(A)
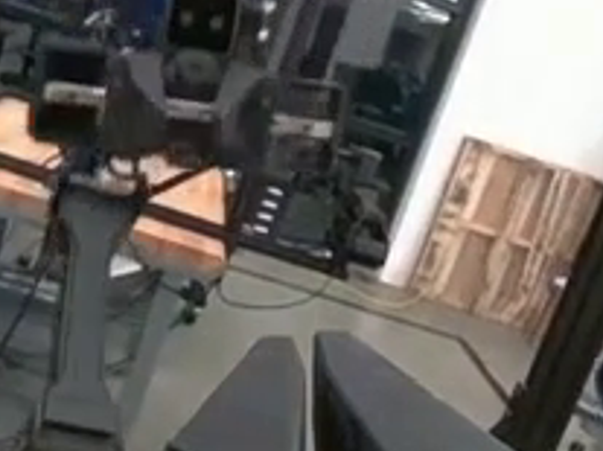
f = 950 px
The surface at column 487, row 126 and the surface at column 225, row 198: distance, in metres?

2.94 m

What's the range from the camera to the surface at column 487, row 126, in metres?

5.03 m

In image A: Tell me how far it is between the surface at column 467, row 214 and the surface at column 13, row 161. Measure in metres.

3.46 m

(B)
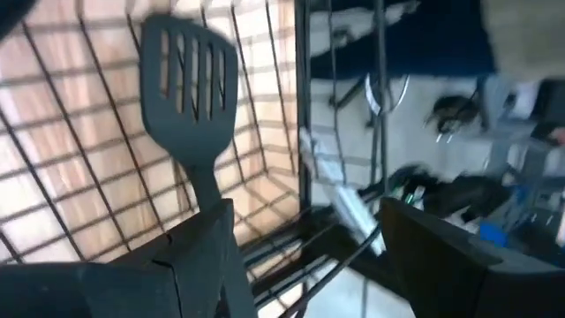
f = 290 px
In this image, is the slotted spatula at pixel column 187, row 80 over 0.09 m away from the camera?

yes

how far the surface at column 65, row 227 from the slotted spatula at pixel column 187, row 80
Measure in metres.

0.14 m

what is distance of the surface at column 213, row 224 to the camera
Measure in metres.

0.08 m

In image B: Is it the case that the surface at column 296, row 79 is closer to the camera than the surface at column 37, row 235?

no

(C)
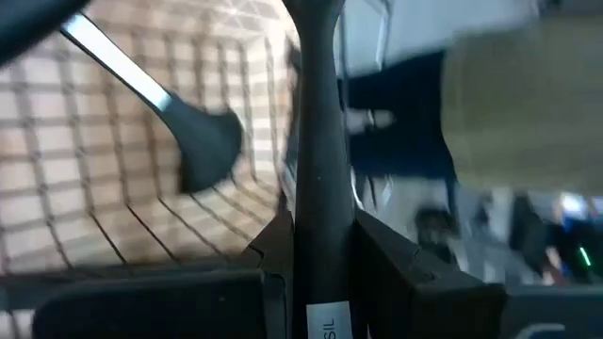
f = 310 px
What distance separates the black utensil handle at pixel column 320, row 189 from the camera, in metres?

0.09 m

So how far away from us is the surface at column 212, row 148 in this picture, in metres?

0.34 m

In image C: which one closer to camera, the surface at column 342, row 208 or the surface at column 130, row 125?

the surface at column 342, row 208

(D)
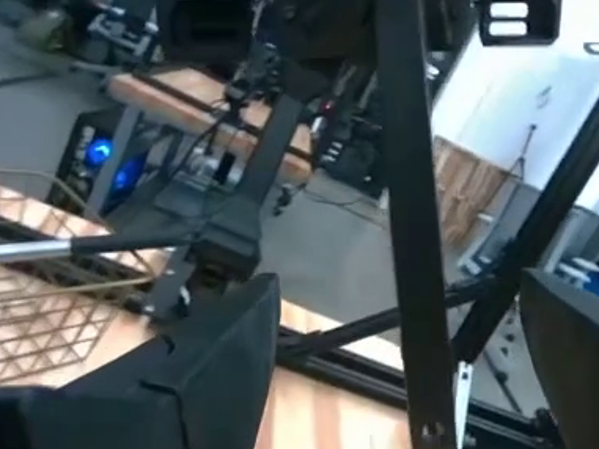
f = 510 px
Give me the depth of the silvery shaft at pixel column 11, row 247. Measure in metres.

0.53 m

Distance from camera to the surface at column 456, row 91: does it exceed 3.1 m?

yes

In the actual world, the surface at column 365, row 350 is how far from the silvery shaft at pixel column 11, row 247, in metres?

0.52 m

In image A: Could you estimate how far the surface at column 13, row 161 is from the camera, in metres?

2.14 m

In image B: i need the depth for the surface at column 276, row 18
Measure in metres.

0.28 m

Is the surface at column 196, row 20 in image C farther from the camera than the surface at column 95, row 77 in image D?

no

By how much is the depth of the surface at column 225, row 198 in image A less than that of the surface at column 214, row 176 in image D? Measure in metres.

0.72 m

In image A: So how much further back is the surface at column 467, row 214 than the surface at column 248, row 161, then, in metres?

4.67 m

